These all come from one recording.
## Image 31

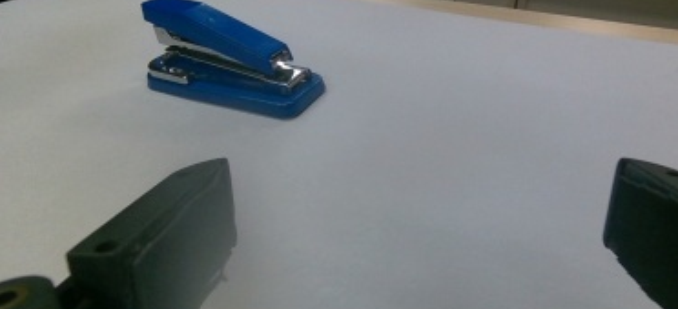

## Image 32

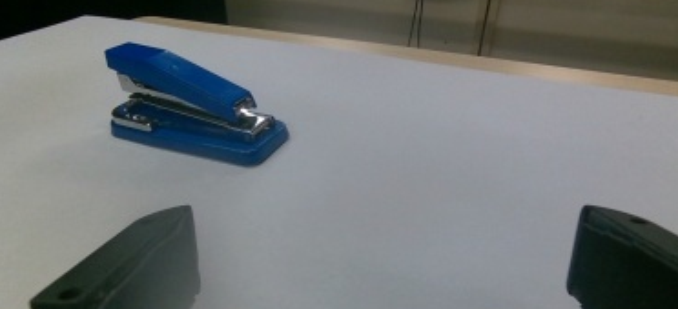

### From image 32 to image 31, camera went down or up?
Down.

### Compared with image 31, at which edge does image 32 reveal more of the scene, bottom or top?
Top.

